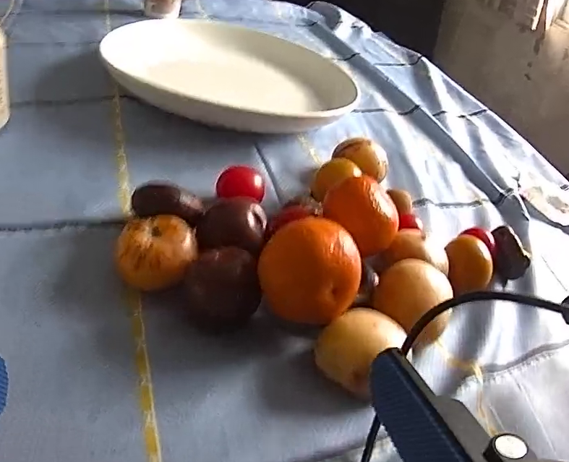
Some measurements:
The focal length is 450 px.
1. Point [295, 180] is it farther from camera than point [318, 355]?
yes
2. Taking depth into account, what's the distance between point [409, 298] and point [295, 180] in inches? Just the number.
5.9
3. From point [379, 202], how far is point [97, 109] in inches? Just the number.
9.8
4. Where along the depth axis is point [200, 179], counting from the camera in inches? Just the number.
11.9
